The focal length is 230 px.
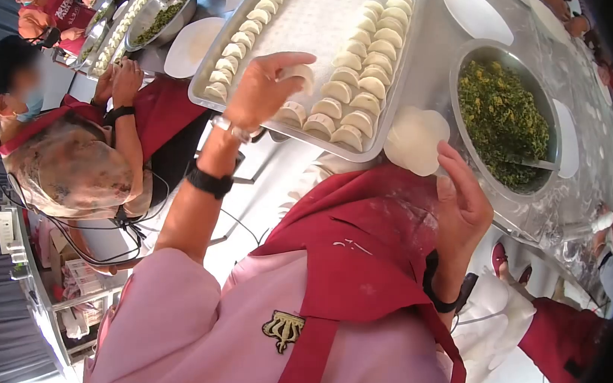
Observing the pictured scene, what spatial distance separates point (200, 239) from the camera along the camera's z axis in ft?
0.903

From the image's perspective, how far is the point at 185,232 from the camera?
0.256 meters

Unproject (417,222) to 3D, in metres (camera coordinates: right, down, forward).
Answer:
(0.226, 0.063, 0.426)

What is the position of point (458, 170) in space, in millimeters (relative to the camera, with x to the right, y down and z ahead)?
(166, -21, 209)

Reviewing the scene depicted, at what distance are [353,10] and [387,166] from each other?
0.365m

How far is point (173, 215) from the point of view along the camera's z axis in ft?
0.818

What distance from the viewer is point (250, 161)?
1.066m

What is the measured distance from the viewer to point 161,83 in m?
0.603

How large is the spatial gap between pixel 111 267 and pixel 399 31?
879mm

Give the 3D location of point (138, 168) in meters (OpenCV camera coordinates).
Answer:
(-0.403, -0.054, 0.446)

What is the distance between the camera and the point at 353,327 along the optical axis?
18.4 centimetres

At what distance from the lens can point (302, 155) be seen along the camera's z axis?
0.916 metres

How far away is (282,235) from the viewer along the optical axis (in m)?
0.387

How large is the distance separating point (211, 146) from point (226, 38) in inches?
13.44

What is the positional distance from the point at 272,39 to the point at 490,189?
532mm

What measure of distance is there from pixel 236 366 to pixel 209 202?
0.196 m

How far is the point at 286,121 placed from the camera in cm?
38.2
